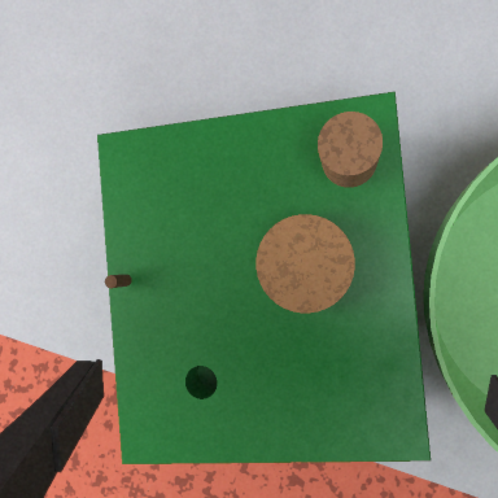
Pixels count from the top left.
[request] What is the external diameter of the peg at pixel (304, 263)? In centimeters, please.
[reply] About 3.3 centimetres.
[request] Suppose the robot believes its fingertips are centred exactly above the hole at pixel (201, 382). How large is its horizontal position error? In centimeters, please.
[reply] About 4.2 centimetres.
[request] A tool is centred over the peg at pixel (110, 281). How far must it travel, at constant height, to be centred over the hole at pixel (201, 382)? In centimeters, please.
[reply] About 4.7 centimetres.
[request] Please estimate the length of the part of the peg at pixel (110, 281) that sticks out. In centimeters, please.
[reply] About 1.2 centimetres.
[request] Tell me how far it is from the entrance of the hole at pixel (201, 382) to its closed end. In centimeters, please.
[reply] About 1.5 centimetres.
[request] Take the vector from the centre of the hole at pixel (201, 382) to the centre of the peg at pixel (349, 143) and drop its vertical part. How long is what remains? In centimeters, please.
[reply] About 9.6 centimetres.
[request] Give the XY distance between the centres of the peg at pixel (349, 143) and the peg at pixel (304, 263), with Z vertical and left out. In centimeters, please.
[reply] About 3.9 centimetres.
